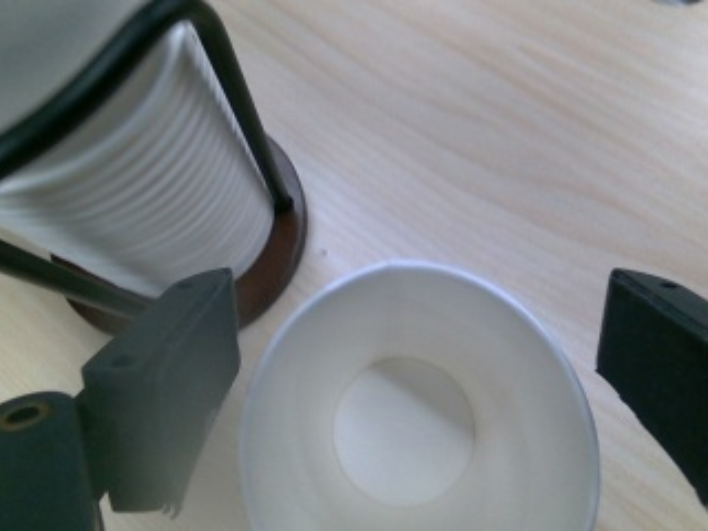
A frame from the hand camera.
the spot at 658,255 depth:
8in
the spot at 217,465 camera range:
7in
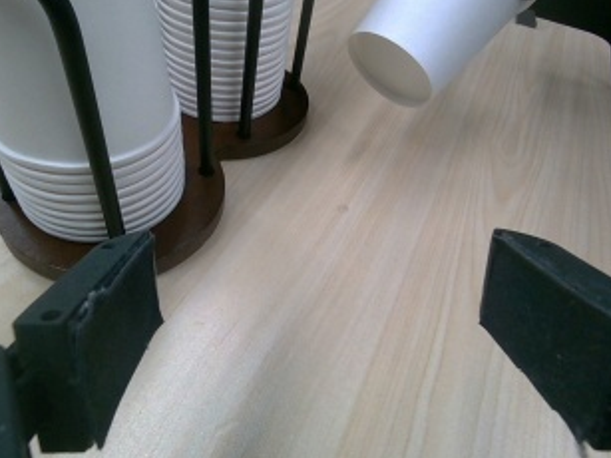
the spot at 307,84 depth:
12in
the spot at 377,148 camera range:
11in
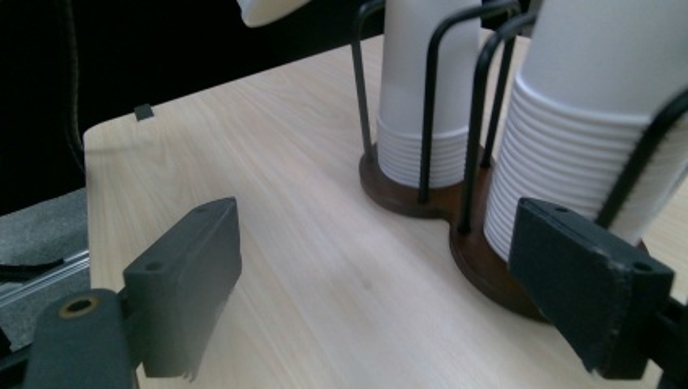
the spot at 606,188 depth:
6in
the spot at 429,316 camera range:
8in
